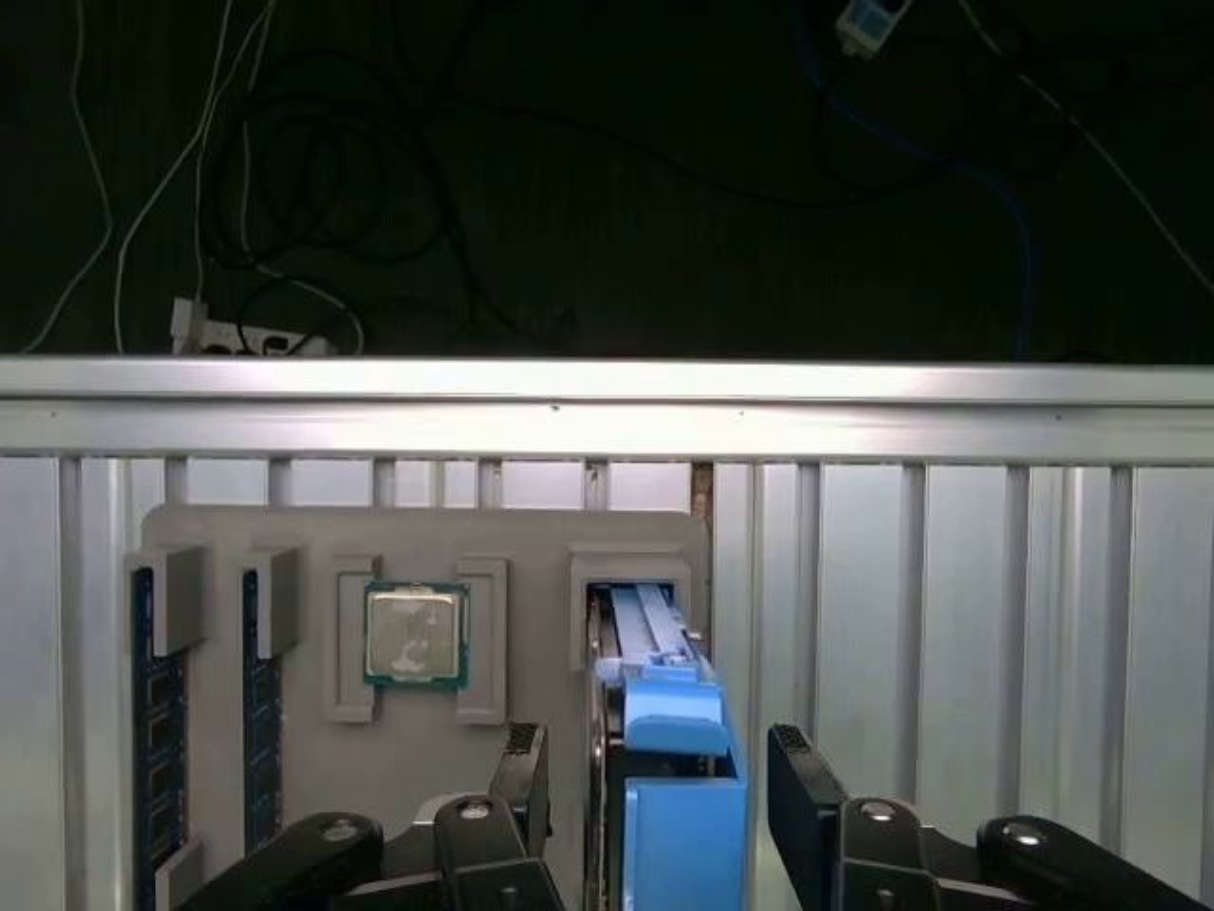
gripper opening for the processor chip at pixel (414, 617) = 0.035 m
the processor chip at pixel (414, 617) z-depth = 0.263 m
